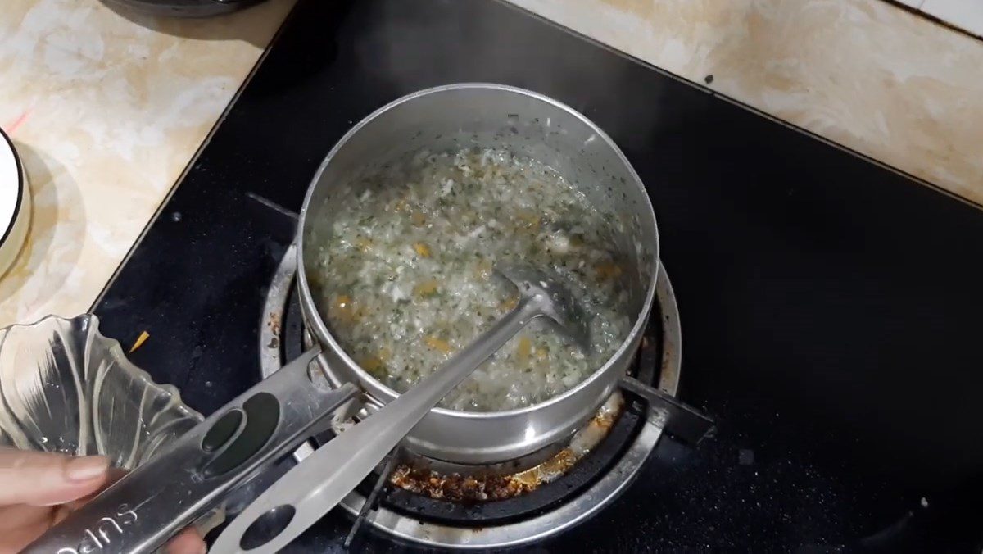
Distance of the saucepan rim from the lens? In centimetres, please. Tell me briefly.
It's roughly 51.5 cm from the lens.

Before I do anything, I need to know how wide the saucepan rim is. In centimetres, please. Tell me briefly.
16.6 cm wide.

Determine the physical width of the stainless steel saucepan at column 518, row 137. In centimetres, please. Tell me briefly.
18.8 cm

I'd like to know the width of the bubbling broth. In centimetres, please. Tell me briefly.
roughly 16.8 cm

